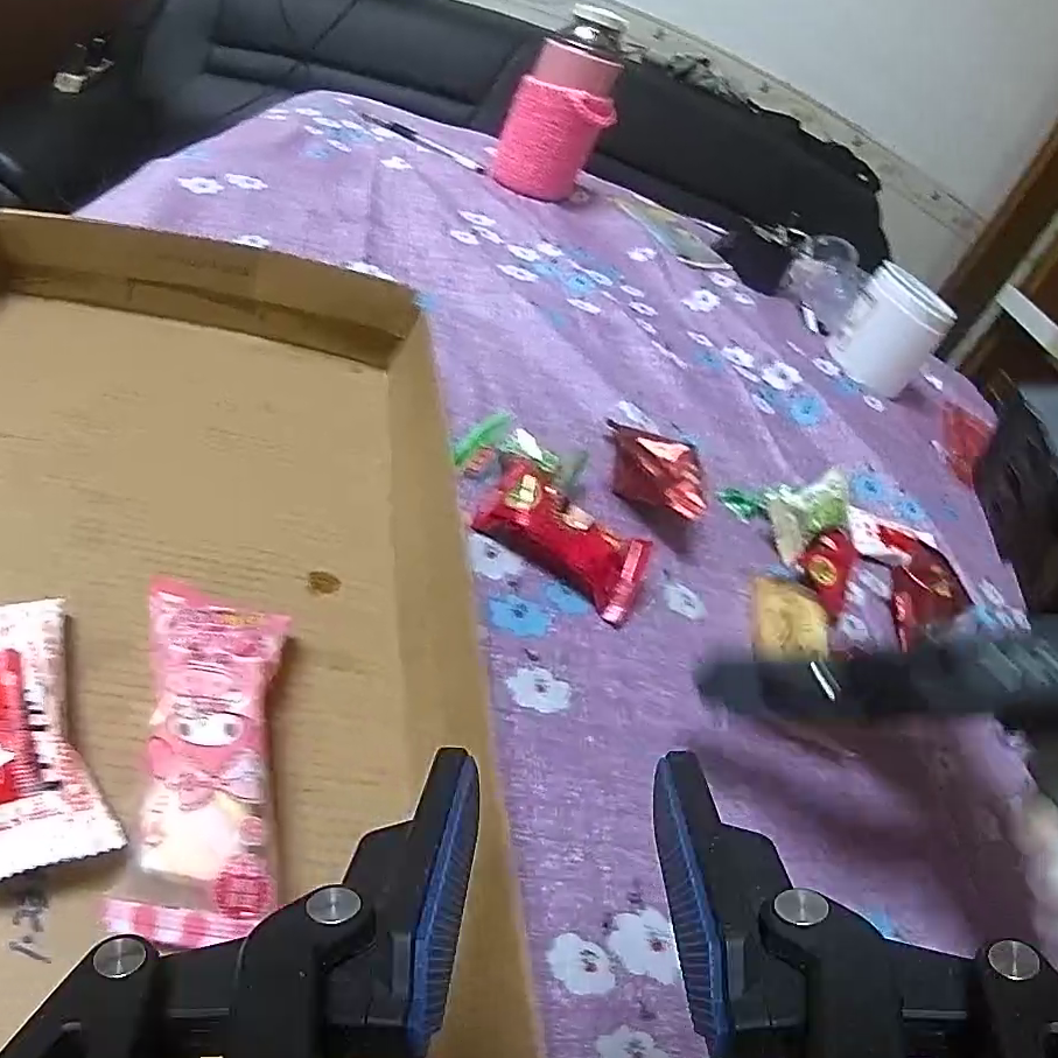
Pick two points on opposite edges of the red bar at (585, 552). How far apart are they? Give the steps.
True size ≈ 6.7 cm
Edge pixels: (494, 489), (640, 590)
Size in pixels = sqrt((640 - 494)^2 + (590 - 489)^2) = 178 px
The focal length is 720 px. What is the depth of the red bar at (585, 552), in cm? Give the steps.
Distance = focal length * true size / size in pixels = 720 * 6.7 / 178 = 27.1 cm
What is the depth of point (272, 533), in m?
0.221
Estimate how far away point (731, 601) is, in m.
0.311
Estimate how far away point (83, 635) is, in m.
0.166
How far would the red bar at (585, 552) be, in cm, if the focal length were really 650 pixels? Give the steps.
Distance = focal length * true size / size in pixels = 650 * 6.7 / 178 = 24.5 cm
